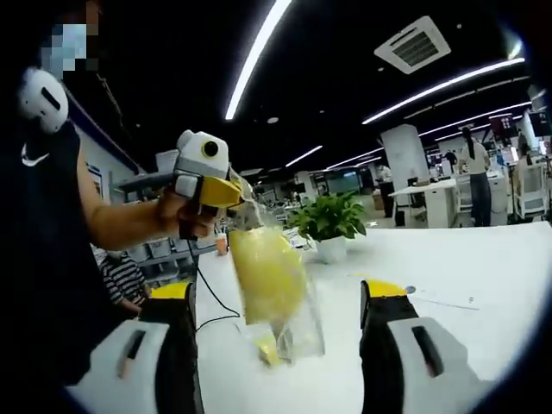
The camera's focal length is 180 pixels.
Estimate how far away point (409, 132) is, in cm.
382.4
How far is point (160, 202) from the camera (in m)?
0.234
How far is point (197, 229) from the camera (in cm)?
24.9
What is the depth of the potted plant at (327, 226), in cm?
81.3
